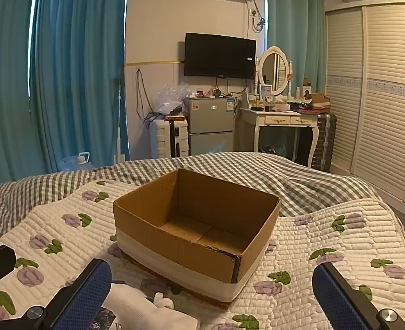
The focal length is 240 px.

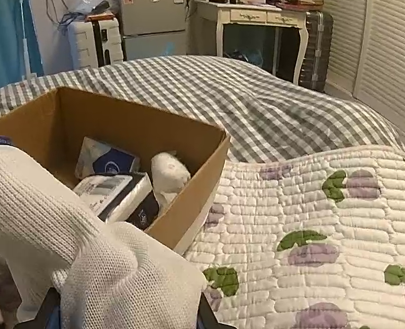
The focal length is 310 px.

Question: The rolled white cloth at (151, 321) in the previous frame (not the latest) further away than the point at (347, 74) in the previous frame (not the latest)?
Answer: no

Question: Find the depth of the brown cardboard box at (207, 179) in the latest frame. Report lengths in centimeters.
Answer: 26 centimetres

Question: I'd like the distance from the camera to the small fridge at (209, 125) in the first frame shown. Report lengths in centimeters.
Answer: 205 centimetres

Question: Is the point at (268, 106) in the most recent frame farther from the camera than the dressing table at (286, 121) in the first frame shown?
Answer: no

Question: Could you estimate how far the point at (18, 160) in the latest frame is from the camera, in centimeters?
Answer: 10 centimetres

